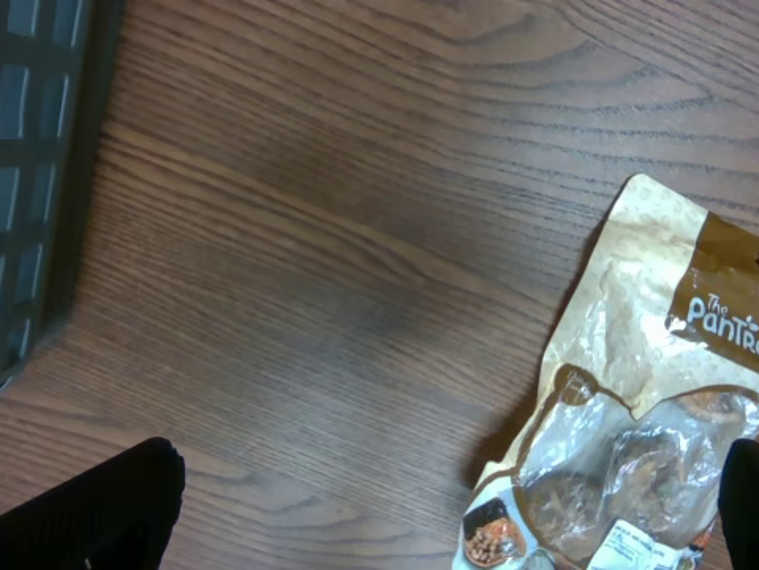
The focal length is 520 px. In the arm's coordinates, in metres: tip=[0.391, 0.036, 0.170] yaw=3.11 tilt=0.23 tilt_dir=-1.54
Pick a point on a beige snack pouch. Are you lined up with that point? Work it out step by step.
Beige snack pouch: at (717, 333)
Where the gripper would land: (448, 277)
Gap right in the picture ≈ 0.129 m
Gap up in the picture ≈ -0.020 m
Picture right, in the arm's axes = (cos(yaw), sin(yaw)) = (cos(3.11), sin(3.11)) = (-1.000, 0.032)
Picture up, in the arm's axes = (-sin(yaw), cos(yaw)) = (-0.032, -1.000)
Move = gap right × picture right + gap up × picture up = 0.129 × (-1.000, 0.032) + (-0.020) × (-0.032, -1.000) = (-0.128, 0.024) m
New position = tip + move = (0.391, 0.036) + (-0.128, 0.024) = (0.263, 0.060) m
Length of the move = √((-0.128)² + 0.024²) = 0.130 m
Lined up (within 0.02 m)? 0.130 ≥ 0.02, so no
